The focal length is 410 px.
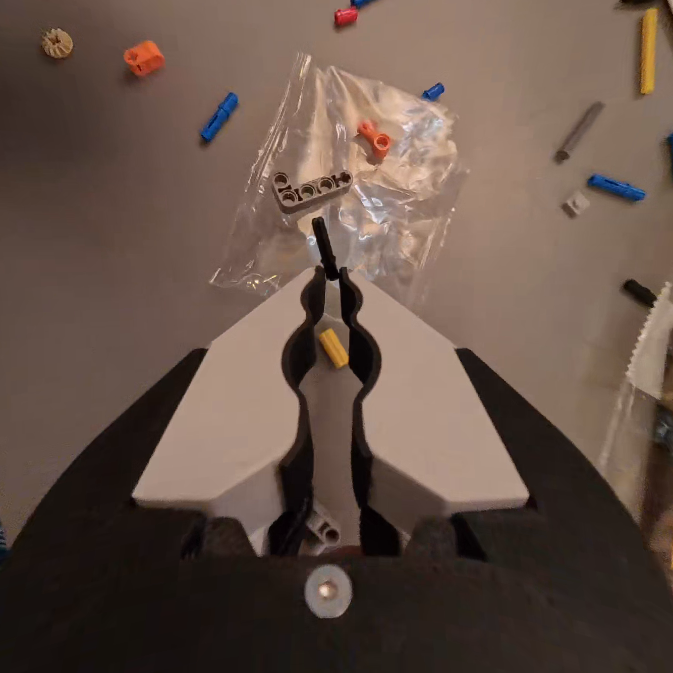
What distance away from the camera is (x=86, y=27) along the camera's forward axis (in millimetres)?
176

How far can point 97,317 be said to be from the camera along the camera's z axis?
0.574 ft

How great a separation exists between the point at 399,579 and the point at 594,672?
0.070 ft

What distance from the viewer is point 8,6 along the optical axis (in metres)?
0.175

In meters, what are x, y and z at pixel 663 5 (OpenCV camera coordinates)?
(0.155, -0.158, 0.184)

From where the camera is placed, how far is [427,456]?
7.2cm

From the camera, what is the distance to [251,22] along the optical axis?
0.178 meters

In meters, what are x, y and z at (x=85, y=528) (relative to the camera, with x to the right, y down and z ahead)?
(-0.037, 0.028, 0.061)

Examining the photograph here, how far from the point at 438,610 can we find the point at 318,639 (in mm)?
14

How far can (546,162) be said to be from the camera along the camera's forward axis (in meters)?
0.182

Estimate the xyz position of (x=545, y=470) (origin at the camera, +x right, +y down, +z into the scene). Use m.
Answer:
(0.035, 0.022, 0.070)

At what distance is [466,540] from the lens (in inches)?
2.44

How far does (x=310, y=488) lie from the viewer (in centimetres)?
16.9

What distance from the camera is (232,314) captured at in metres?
0.177
